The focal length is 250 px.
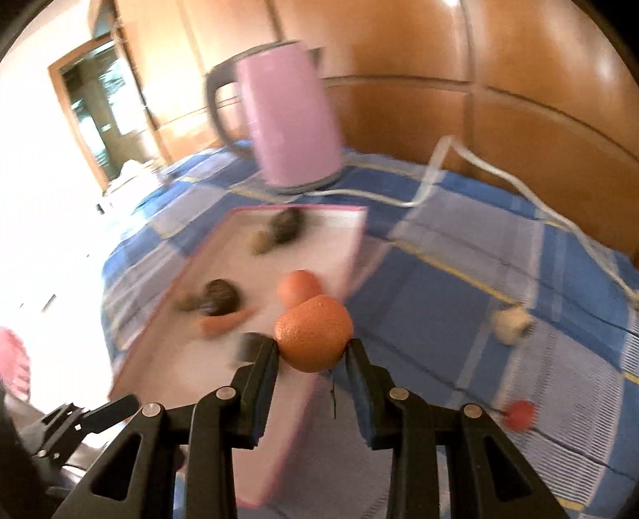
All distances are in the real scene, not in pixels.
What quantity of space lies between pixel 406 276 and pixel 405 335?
0.065 m

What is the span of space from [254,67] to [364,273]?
0.317m

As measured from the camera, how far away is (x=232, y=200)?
1.430ft

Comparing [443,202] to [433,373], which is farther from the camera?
[443,202]

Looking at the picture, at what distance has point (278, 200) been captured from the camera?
1.291ft

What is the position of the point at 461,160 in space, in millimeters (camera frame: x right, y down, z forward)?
(243, -173, 359)

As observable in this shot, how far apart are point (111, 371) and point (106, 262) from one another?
12.43 inches

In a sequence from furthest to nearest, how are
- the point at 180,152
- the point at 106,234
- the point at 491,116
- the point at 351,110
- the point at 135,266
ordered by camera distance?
the point at 180,152 > the point at 106,234 > the point at 351,110 > the point at 135,266 > the point at 491,116

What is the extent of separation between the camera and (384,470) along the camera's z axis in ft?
0.406

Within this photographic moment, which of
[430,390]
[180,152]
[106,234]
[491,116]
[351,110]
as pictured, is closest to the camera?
[430,390]

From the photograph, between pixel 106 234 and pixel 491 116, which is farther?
pixel 106 234

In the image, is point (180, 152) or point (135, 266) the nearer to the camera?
point (135, 266)

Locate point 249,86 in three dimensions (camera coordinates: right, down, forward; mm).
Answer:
(-98, -255, 294)

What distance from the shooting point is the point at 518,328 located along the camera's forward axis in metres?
0.153

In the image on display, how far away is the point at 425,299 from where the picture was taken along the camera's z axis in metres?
0.220

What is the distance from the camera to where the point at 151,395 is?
183 mm

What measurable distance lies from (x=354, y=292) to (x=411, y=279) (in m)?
0.060

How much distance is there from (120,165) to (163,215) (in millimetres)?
4048

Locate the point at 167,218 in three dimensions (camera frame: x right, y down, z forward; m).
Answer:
(-0.329, -0.096, 0.473)

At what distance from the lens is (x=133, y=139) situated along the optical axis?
116.68 inches

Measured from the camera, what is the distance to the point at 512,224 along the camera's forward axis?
0.868ft

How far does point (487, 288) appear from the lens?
213 millimetres

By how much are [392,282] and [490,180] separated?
283 mm
